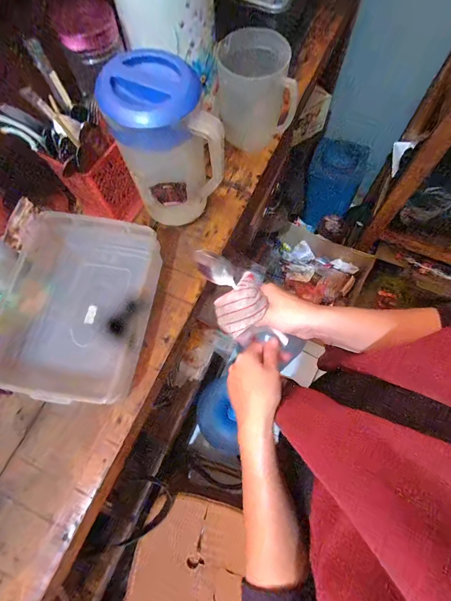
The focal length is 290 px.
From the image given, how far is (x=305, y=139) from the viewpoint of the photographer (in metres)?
1.236

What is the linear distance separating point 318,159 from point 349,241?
443 mm

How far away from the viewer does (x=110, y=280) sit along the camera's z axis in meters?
0.516

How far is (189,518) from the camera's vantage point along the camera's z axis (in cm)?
69.4

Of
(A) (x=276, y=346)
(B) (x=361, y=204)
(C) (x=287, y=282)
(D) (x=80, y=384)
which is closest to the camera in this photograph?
(A) (x=276, y=346)

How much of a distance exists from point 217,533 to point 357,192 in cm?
148.3

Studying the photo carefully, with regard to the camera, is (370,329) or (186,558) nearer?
(370,329)

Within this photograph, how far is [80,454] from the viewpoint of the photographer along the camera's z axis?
42.5cm

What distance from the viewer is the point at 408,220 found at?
1.062 metres

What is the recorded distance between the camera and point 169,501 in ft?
2.325

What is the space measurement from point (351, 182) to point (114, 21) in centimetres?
121.2

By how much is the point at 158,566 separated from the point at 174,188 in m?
0.818

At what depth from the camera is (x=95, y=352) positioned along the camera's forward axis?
1.518 ft

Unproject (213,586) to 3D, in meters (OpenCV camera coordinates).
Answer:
(-0.028, 0.660, 0.631)

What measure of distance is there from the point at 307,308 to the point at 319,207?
1.273 metres

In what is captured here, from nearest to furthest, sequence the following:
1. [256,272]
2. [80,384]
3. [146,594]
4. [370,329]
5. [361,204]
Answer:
[370,329], [80,384], [146,594], [256,272], [361,204]

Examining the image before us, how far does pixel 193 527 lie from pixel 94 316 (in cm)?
58.4

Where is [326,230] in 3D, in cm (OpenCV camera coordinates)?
(53.0, -36.1, 153.2)

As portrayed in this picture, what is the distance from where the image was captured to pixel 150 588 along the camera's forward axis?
2.057 ft

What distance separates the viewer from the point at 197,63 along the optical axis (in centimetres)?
50.4

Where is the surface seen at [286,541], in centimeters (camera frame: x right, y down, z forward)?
(6.1, 23.9, 27.3)

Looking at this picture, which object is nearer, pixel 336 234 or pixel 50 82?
pixel 50 82
